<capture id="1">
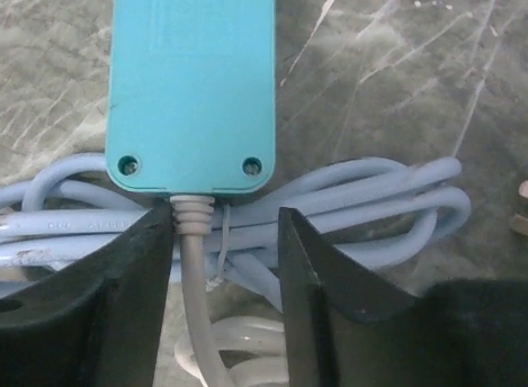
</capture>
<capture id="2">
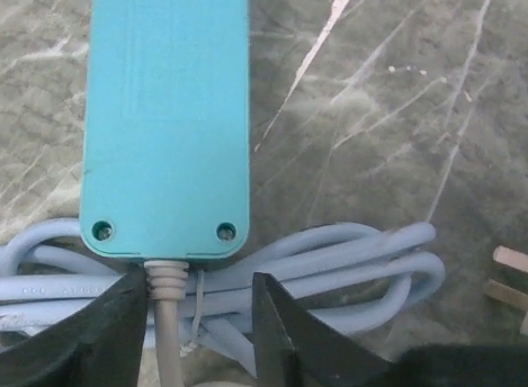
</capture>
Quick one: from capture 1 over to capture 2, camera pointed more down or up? up
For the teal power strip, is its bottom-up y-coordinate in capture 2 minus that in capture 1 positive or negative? negative
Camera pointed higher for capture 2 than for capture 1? yes
